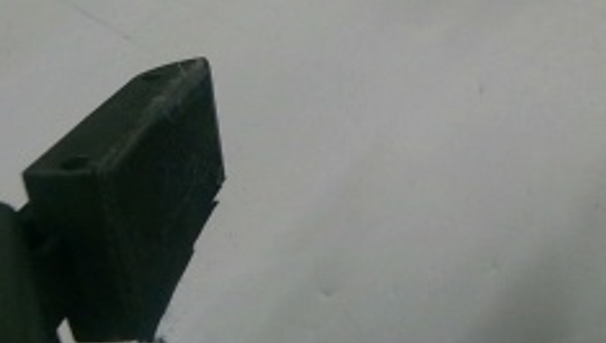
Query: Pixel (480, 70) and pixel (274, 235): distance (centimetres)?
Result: 8.5
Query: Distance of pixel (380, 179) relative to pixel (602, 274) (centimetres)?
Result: 6.8
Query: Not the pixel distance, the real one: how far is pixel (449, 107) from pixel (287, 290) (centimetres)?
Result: 7.4
